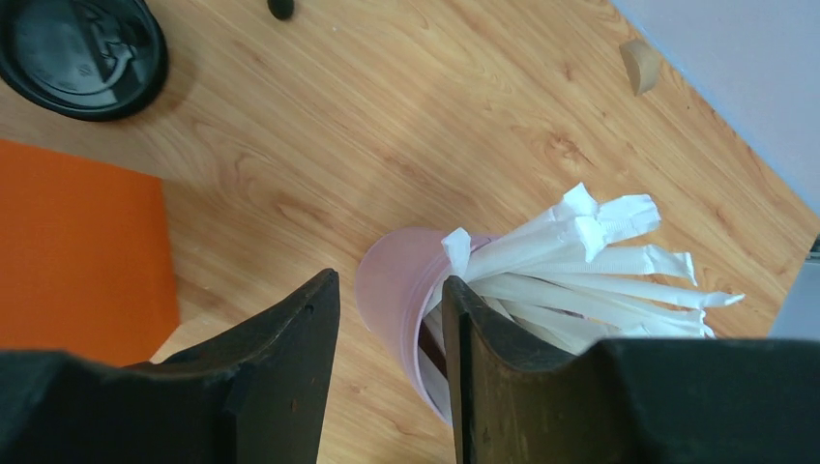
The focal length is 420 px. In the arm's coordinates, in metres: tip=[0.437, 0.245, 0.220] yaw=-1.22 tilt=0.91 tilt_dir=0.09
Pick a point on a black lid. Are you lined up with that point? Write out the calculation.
Black lid: pixel (83, 50)
Going straight down, the gripper lands at: (324, 250)
Gap right in the picture ≈ -0.155 m
Gap up in the picture ≈ 0.131 m
Picture right, in the arm's axes = (cos(yaw), sin(yaw)) = (cos(-1.22), sin(-1.22)) = (0.344, -0.939)
Picture up, in the arm's axes = (-sin(yaw), cos(yaw)) = (0.939, 0.344)
Move = gap right × picture right + gap up × picture up = -0.155 × (0.344, -0.939) + 0.131 × (0.939, 0.344) = (0.070, 0.191) m
Goal = tip + move = (0.437, 0.245) + (0.070, 0.191) = (0.507, 0.436) m
Distance to move = √(0.070² + 0.191²) = 0.203 m
Lined up (within 0.02 m)? 0.203 ≥ 0.02, so no
